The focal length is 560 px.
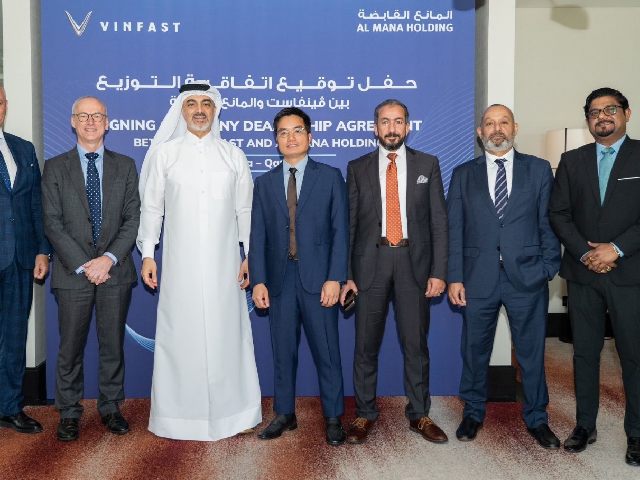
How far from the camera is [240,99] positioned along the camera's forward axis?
12.4 ft

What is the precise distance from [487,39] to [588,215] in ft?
5.12

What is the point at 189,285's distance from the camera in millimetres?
3156

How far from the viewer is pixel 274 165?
3.80 metres

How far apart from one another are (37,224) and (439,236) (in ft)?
7.72

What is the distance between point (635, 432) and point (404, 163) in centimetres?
189

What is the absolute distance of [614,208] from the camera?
2963mm

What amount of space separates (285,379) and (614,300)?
5.98 ft

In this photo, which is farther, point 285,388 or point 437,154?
point 437,154

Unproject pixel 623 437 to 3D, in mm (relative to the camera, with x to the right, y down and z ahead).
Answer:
(1723, 1126, 3236)

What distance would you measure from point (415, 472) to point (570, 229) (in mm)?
1501

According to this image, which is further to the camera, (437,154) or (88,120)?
(437,154)

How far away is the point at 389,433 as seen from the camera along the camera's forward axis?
3.27m

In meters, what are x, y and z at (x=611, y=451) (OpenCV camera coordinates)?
(1.57, 1.14, 3.06)

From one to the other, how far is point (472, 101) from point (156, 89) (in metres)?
2.15

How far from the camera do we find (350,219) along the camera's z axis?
324 cm

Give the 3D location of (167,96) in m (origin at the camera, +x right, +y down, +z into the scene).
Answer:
(-1.03, -0.97, 3.72)

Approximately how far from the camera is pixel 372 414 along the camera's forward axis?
3229 millimetres

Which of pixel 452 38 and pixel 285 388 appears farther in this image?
pixel 452 38

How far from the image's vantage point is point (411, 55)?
3.82 m

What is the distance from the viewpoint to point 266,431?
3161 mm
